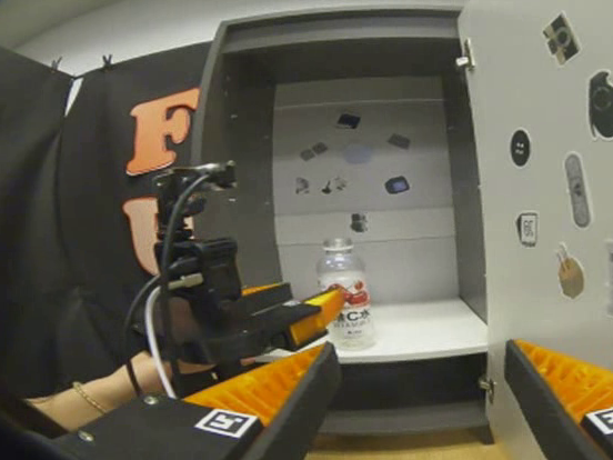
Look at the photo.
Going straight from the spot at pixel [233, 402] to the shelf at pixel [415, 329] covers 0.530 meters.
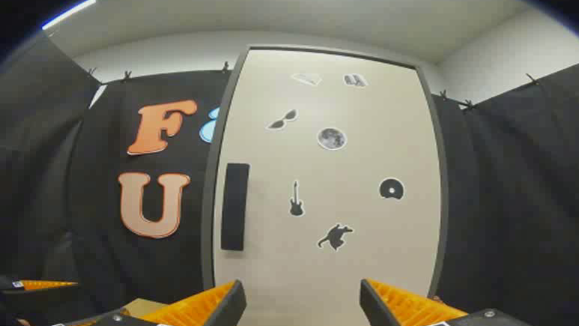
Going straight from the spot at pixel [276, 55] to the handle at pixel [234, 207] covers 0.351 meters.
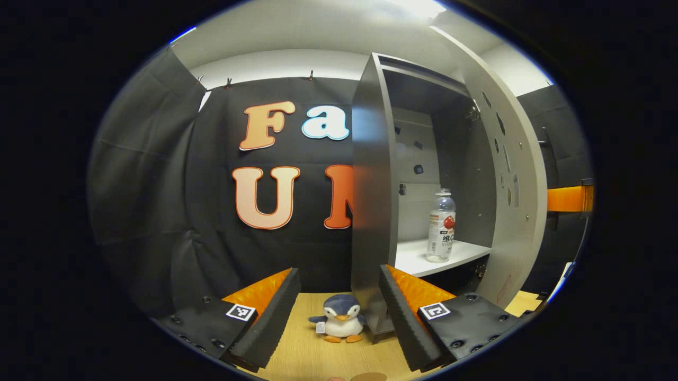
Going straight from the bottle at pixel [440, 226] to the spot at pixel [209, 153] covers 0.989 meters.
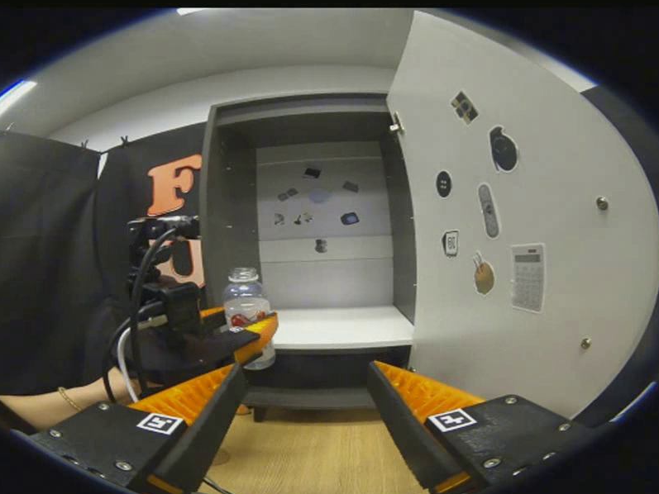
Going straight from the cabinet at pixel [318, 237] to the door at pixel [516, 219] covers 0.652 meters.
